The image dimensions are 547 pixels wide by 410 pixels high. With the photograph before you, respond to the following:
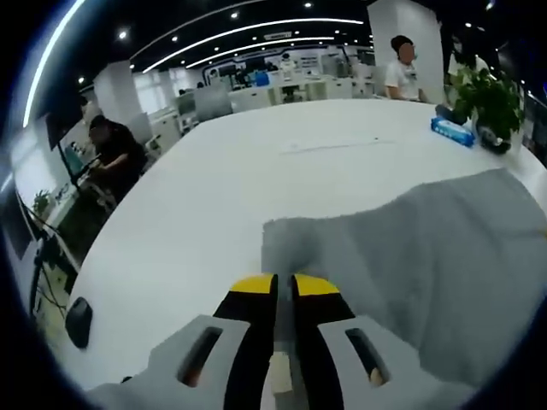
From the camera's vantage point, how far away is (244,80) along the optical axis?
4849 millimetres

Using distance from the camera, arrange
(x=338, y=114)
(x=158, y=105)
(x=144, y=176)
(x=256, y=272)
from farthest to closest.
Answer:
(x=158, y=105)
(x=338, y=114)
(x=144, y=176)
(x=256, y=272)

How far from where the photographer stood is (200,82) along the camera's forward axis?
481.5 cm

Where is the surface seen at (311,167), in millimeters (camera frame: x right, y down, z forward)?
(54, -53, 314)

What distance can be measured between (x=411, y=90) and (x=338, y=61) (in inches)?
78.94

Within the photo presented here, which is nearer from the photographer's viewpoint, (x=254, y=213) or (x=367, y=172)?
(x=254, y=213)

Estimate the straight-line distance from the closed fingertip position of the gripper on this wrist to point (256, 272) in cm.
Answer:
5.9

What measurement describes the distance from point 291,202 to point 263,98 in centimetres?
241.6

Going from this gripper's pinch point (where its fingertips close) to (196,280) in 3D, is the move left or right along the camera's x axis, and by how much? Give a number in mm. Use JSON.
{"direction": "left", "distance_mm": 92}

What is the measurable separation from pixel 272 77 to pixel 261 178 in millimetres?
2977

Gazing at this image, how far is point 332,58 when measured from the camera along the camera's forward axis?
255.6 cm

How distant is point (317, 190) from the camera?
262mm

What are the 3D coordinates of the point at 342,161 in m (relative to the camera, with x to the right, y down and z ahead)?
(0.113, -0.066, 0.316)

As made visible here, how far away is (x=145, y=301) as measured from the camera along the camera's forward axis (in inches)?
5.83

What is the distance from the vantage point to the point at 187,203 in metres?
0.292

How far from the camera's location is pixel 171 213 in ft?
0.917

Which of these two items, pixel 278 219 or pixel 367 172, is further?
pixel 367 172

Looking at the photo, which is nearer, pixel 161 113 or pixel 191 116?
pixel 191 116

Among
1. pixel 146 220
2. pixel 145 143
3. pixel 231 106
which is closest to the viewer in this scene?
pixel 146 220

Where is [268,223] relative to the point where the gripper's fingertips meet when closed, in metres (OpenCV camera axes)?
(-0.012, -0.019, 0.099)

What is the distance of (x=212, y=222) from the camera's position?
9.61 inches

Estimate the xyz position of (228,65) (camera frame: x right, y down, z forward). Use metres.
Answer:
(-1.686, -4.280, 4.541)

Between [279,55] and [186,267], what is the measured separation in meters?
6.191

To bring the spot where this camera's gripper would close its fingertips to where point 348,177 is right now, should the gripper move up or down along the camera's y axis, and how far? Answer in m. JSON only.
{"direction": "up", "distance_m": 0.083}

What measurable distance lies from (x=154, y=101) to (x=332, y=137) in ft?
18.272

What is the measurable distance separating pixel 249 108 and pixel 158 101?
3.861m

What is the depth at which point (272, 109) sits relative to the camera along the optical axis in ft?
2.625
